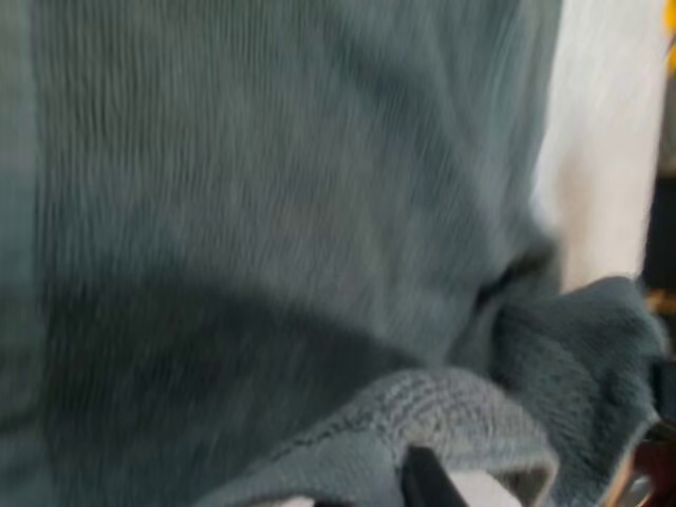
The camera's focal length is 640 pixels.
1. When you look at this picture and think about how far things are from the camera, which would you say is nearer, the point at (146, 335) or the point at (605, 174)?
point at (146, 335)
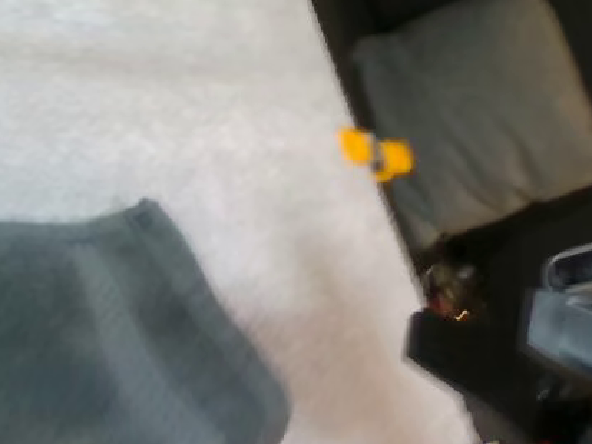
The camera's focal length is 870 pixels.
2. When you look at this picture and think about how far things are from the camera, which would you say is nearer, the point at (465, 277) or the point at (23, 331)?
point at (23, 331)
